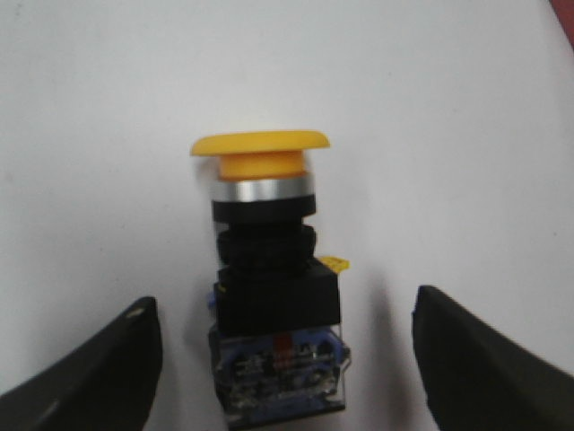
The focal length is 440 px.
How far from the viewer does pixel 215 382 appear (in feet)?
0.367

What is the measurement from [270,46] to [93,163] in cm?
6.6

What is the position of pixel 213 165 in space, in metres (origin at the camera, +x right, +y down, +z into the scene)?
(-0.022, -0.012, 0.139)

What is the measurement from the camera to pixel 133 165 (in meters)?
0.133

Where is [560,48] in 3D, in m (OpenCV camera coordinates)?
(0.104, -0.059, 0.168)

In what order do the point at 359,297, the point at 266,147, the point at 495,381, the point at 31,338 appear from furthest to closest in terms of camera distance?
the point at 359,297, the point at 31,338, the point at 266,147, the point at 495,381

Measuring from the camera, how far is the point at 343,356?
0.113 metres

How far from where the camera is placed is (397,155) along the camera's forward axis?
0.507 feet

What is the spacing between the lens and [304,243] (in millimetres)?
111

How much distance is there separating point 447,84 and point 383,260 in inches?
2.62

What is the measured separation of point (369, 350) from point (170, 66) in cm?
11.4

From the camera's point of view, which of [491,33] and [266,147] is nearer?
[266,147]

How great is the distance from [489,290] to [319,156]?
8.1 centimetres

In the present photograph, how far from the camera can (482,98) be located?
0.161 meters

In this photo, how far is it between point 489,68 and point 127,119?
0.416 feet

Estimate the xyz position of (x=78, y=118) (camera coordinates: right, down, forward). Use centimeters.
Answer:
(-6.0, -2.5, 13.0)

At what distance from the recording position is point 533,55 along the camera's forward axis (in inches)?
6.52

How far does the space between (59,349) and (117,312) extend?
0.019 metres

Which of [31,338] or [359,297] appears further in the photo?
[359,297]

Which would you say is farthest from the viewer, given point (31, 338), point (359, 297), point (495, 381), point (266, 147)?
point (359, 297)

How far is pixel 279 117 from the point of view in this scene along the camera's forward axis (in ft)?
0.473

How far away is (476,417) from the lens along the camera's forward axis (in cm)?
8.4

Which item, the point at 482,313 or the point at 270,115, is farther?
the point at 482,313
